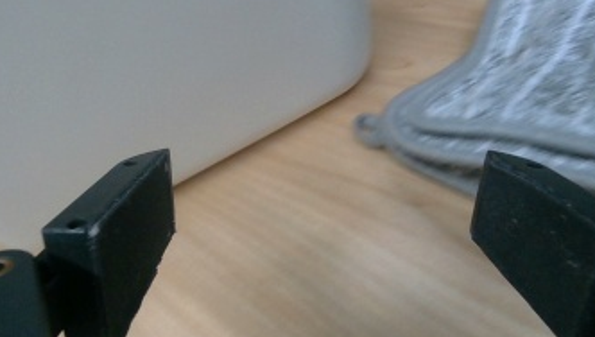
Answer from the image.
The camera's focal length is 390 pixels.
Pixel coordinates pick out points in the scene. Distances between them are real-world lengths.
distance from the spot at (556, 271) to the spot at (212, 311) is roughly 145 millimetres
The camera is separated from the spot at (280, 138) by 236 millimetres.
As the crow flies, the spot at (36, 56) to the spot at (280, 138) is 131 millimetres.
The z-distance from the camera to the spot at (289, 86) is 212 millimetres.
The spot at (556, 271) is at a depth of 74 millimetres.
